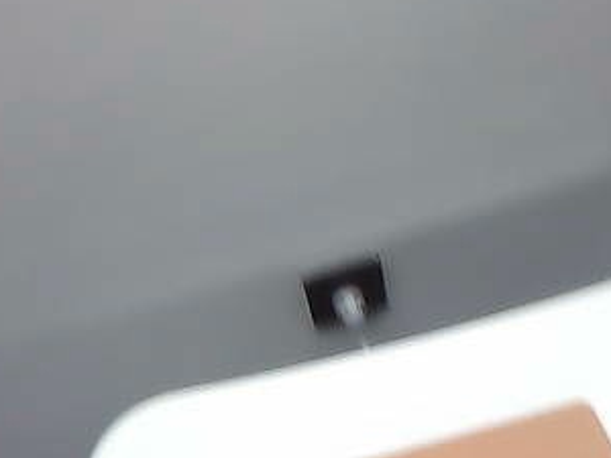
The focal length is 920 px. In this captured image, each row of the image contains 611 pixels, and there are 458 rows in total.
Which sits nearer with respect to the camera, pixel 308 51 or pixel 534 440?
pixel 534 440

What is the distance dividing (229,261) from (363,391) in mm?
425

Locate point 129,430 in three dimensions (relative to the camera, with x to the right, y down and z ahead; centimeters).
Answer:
(-10.0, 11.5, 52.8)

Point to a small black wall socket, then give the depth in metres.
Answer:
(345, 296), 1.005 metres

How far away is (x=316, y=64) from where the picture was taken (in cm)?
79.3

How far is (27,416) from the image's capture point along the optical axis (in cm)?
101.3

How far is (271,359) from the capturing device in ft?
3.458

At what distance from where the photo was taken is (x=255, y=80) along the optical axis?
31.08 inches

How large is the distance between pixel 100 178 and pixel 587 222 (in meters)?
0.533

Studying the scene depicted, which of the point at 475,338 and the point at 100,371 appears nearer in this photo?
the point at 475,338

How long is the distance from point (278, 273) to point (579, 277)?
0.379m

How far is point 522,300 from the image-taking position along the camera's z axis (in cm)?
109.4

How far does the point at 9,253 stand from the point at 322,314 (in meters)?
0.334

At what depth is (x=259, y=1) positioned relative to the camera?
0.742 metres

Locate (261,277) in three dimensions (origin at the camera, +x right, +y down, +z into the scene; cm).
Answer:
(-4.5, 5.1, 95.5)

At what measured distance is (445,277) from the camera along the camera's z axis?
1027mm

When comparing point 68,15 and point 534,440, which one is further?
point 68,15

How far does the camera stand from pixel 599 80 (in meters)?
0.881
